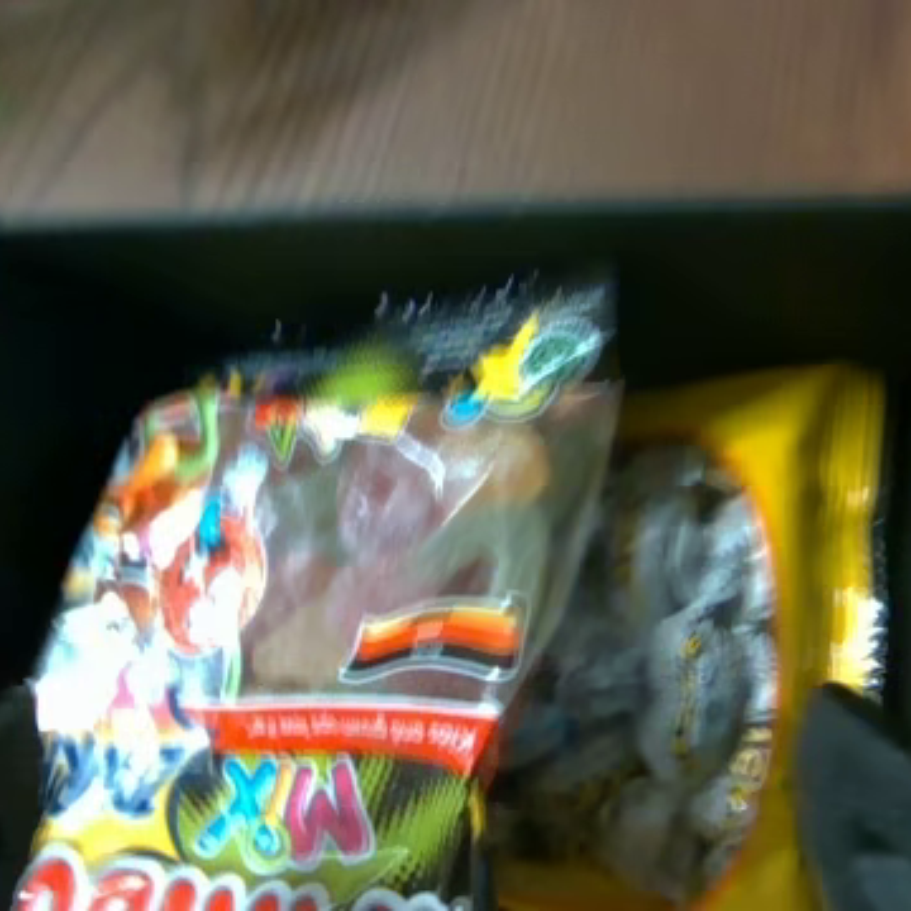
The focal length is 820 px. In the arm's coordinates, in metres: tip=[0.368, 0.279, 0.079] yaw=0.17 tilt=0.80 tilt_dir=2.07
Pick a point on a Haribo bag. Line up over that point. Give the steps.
Haribo bag: pixel (335, 540)
Where the gripper would land: (472, 747)
Error right in the image ≈ -0.023 m
Error up in the image ≈ 0.032 m
Image right, in the arm's axes = (cos(yaw), sin(yaw)) = (cos(0.17), sin(0.17)) = (0.986, 0.169)
Image up, in the arm's axes = (-sin(yaw), cos(yaw)) = (-0.169, 0.986)
Move = error right · image right + error up · image up = -0.023 · (0.986, 0.169) + 0.032 · (-0.169, 0.986) = (-0.028, 0.028) m
Target = tip + move = (0.368, 0.279) + (-0.028, 0.028) = (0.340, 0.307) m
Length of the move = √((-0.028)² + 0.028²) = 0.040 m
Already lined up (within 0.02 m)? 0.040 ≥ 0.02, so no
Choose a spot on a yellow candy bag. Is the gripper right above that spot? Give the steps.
Yellow candy bag: pixel (661, 785)
Where the gripper would land: (472, 747)
Error right in the image ≈ 0.025 m
Error up in the image ≈ -0.006 m
Image right, in the arm's axes = (cos(yaw), sin(yaw)) = (cos(0.17), sin(0.17)) = (0.986, 0.169)
Image up, in the arm's axes = (-sin(yaw), cos(yaw)) = (-0.169, 0.986)
Move = error right · image right + error up · image up = 0.025 · (0.986, 0.169) + (-0.006) · (-0.169, 0.986) = (0.026, -0.002) m
Target = tip + move = (0.368, 0.279) + (0.026, -0.002) = (0.394, 0.277) m
Length of the move = √(0.026² + (-0.002)²) = 0.026 m
Lined up (within 0.02 m)? 0.026 ≥ 0.02, so no
